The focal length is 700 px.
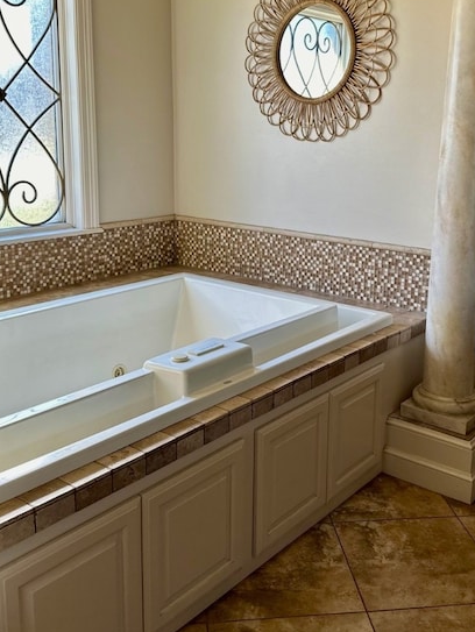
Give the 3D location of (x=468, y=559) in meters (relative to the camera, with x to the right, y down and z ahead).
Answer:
(0.77, 0.81, 2.38)

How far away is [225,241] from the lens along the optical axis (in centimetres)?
370

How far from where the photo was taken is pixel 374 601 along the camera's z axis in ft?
7.22

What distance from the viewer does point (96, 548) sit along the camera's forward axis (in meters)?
1.76

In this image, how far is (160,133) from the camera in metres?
3.70

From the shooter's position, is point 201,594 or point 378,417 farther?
point 378,417

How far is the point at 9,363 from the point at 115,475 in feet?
4.16

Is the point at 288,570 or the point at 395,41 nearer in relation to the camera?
the point at 288,570

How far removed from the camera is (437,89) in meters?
2.82

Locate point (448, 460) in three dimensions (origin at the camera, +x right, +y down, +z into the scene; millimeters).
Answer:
(827, 561, 2749)

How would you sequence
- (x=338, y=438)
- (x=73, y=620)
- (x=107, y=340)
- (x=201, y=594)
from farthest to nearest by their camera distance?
(x=107, y=340), (x=338, y=438), (x=201, y=594), (x=73, y=620)

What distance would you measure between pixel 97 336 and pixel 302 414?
1172 mm

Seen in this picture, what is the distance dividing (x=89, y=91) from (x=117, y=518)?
7.23ft

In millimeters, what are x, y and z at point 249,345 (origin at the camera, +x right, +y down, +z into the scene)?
(46, 104, 2579)

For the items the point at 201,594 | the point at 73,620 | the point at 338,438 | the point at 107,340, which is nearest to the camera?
the point at 73,620

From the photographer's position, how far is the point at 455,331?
8.96 feet

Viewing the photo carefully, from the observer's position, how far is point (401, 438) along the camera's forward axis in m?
2.87

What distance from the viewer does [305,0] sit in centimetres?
309

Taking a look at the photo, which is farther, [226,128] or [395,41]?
[226,128]

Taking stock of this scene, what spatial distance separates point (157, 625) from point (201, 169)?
7.78 feet

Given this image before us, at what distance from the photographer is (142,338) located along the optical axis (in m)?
3.40

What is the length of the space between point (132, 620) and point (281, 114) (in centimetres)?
230

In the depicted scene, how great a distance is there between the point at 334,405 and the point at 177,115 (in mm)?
1958
